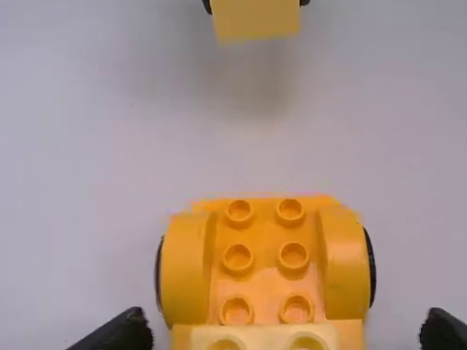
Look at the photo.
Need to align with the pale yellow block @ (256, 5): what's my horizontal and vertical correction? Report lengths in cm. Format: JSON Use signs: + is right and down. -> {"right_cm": -0.9, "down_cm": -7.8}
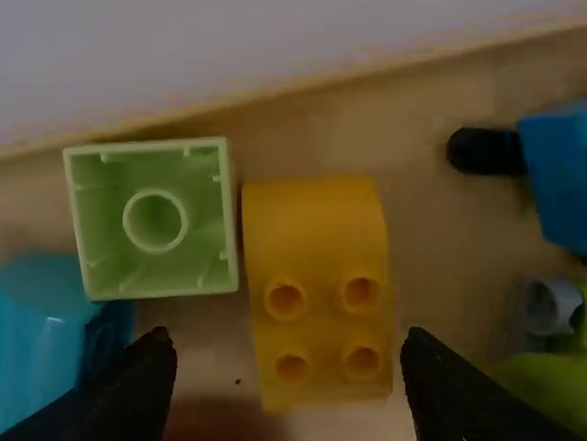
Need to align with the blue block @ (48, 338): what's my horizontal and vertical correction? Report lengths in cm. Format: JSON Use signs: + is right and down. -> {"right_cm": -4.8, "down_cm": -1.7}
